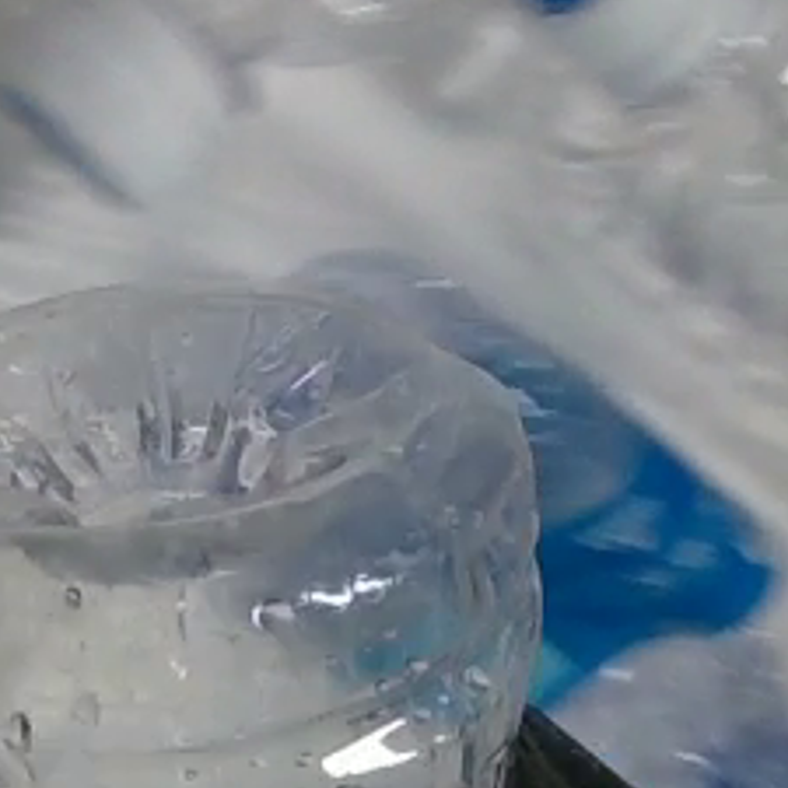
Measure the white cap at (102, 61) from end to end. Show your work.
True size ~ 2.8 cm
Edges: (35, 7), (206, 145)
Apparent size = sqrt((206 - 35)**2 + (145 - 7)**2) = 220 px
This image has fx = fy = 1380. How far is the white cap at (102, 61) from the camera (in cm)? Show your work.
Depth = focal length * true size / apparent size = 1380 * 2.8 / 220 = 17.6 cm
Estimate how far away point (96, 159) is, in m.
0.183
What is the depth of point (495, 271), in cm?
26.9
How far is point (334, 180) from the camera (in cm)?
24.4
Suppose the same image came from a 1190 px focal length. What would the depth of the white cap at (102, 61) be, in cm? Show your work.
Depth = focal length * true size / apparent size = 1190 * 2.8 / 220 = 15.1 cm
